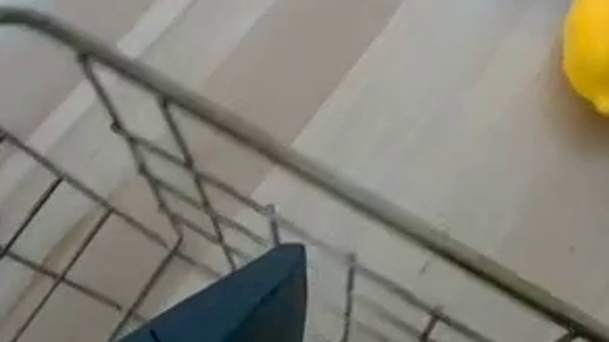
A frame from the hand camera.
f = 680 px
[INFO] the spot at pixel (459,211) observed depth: 0.270 m
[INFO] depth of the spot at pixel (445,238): 0.264 m
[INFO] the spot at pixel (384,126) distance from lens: 0.285 m
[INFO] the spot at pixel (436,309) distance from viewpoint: 0.256 m
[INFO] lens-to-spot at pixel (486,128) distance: 0.279 m
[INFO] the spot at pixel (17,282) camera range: 0.283 m
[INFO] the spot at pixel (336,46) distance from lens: 0.300 m
